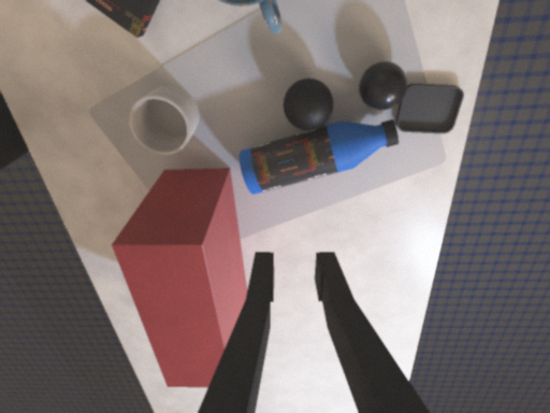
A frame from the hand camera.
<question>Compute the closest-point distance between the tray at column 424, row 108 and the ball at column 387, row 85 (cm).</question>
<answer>1.0</answer>
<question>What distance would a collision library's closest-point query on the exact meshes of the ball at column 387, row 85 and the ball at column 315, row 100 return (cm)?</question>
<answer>2.9</answer>
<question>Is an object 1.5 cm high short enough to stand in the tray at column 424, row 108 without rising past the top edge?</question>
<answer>No</answer>
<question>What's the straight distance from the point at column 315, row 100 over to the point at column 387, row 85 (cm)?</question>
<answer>7.4</answer>
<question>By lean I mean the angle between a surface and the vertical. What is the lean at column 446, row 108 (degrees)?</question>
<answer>90</answer>
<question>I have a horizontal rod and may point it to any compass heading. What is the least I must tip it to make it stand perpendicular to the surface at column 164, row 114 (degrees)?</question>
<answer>90</answer>
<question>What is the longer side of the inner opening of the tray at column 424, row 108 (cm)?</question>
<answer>6.4</answer>
